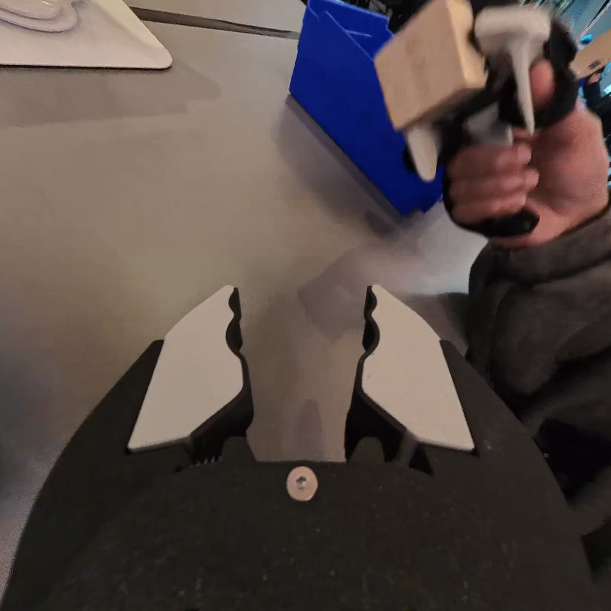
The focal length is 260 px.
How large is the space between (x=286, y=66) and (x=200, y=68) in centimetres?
17.5

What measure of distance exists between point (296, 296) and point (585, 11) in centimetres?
607.9

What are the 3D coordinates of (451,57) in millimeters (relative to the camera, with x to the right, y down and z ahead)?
(70, -119, 123)

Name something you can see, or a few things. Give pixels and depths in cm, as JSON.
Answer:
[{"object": "grey table", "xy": [165, 198], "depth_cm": 22.9}, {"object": "blue bin", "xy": [340, 105], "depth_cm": 34.9}, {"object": "white mat", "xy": [99, 43], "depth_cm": 27.0}]

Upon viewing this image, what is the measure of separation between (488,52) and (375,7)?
450.7 cm

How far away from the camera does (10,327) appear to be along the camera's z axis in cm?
14.9

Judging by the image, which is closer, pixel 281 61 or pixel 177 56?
pixel 177 56

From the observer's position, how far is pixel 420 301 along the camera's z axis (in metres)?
0.311

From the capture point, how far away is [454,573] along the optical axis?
39 mm

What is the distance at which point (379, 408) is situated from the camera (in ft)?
0.219

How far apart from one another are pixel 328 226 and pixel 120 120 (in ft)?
0.744

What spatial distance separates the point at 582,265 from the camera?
0.217 m

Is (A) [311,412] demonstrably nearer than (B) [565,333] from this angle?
Yes

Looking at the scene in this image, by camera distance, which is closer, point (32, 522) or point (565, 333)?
point (32, 522)

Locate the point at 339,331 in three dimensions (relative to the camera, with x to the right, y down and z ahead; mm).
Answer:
(32, 25, 243)

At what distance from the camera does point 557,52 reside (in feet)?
0.506

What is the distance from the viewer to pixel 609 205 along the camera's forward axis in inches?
8.38

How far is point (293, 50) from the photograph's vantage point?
46.8cm
